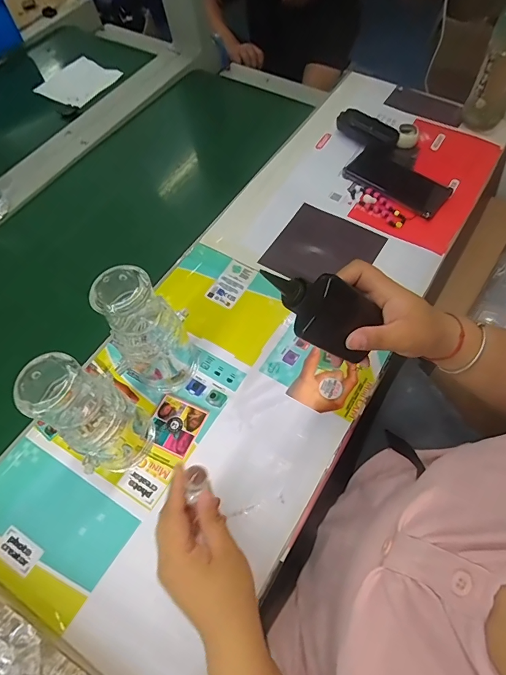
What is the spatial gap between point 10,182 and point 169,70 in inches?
15.39

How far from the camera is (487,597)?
229 mm

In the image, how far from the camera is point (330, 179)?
2.167 feet

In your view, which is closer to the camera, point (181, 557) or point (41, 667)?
point (181, 557)

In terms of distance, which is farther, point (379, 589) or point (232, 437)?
point (232, 437)

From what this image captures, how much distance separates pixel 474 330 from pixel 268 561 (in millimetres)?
317

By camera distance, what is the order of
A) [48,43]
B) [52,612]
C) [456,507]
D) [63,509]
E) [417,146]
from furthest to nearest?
[48,43], [417,146], [63,509], [52,612], [456,507]

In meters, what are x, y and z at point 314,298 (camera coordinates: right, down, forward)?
(0.048, -0.029, 0.299)

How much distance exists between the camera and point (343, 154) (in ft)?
2.247

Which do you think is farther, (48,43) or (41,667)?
(48,43)

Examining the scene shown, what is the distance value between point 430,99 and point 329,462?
695 mm

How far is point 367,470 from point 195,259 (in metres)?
0.396

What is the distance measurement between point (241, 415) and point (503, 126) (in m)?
0.730

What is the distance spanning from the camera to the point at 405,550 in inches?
11.54

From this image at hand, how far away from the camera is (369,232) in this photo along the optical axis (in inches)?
23.85

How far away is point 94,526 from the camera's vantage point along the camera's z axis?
0.438 meters

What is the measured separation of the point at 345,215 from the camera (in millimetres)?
623

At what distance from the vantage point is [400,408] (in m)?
0.560

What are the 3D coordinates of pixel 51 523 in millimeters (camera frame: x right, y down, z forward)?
(-216, 202, 444)

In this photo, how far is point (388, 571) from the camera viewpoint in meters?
0.293

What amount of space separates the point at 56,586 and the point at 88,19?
4.014 ft

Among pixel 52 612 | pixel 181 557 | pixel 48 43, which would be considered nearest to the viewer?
pixel 181 557

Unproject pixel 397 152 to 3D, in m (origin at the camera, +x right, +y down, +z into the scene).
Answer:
(0.250, -0.318, 0.676)
